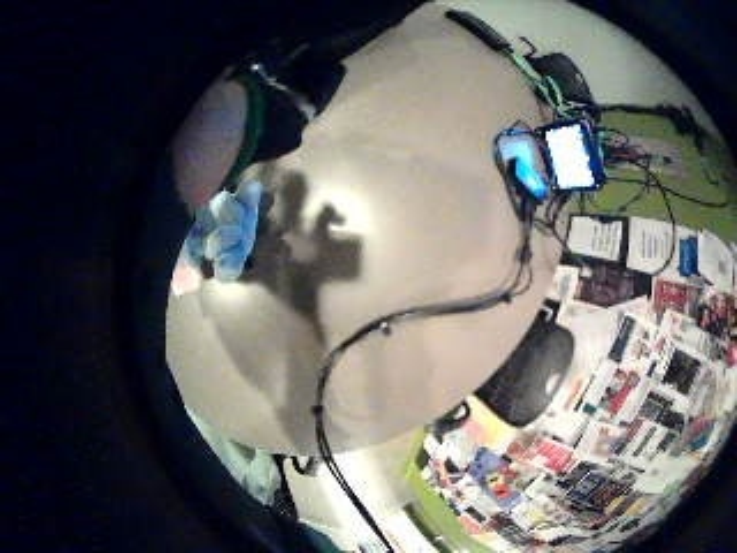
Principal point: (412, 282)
Question: What depth would a depth sensor at the camera report for the spot at (x=378, y=282)?
(A) 100 mm (B) 63 mm (C) 247 mm (D) 157 mm
Answer: (D)

Question: Can you estimate how far the spot at (x=378, y=282) is from the spot at (x=436, y=263)?
(A) 101 mm (B) 63 mm
Answer: (B)

Question: distance from the spot at (x=309, y=388) to the spot at (x=383, y=349)?
(A) 12 mm (B) 91 mm (C) 47 mm (D) 24 mm
Answer: (B)

Question: Please report the distance between the lens and the spot at (x=436, y=263).
(A) 181 mm (B) 338 mm
Answer: (A)

Question: Has the spot at (x=353, y=319) got more than 300 mm of space between it and the camera?
(A) No (B) Yes
Answer: (A)

Question: How far away does the spot at (x=459, y=231) sit from the point where this was shot?
(A) 185 mm (B) 312 mm
Answer: (A)

Question: Distance of the spot at (x=383, y=349) from the lens?
(A) 175 mm (B) 98 mm
Answer: (A)

